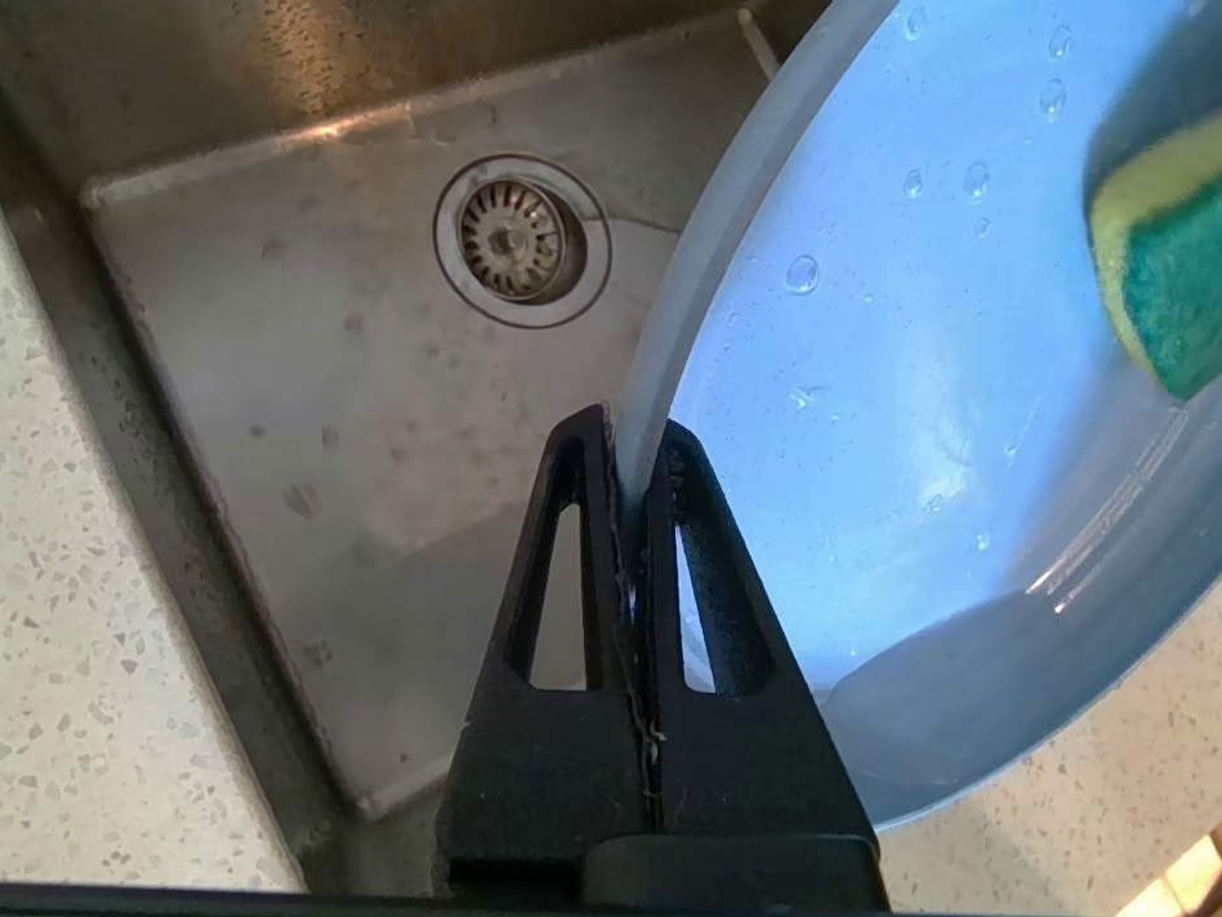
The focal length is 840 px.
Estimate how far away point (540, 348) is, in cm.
53.5
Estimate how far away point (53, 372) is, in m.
0.24
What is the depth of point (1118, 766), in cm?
33.0
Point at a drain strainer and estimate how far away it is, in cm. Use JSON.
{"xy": [520, 227], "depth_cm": 54.7}
